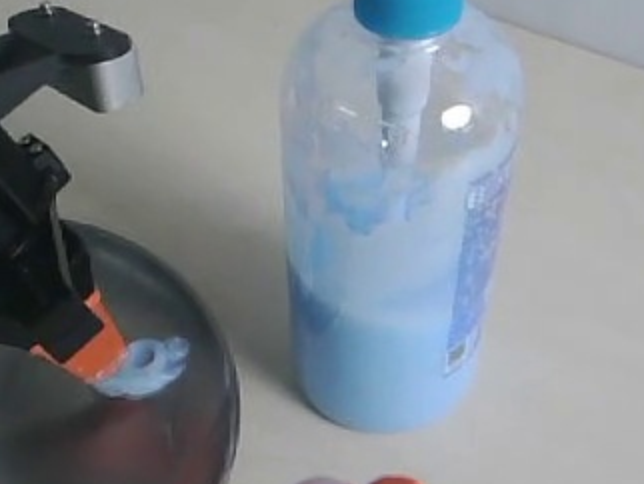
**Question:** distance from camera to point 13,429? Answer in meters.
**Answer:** approximately 0.452 m

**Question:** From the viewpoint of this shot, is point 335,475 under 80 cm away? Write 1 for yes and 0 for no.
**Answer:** 1

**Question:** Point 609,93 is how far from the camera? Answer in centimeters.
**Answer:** approximately 62.7 cm

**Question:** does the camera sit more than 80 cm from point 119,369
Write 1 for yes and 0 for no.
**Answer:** 0

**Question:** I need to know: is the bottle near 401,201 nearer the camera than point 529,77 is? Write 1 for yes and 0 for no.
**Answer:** 1

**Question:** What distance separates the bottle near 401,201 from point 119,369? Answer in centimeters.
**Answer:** approximately 17.6 cm

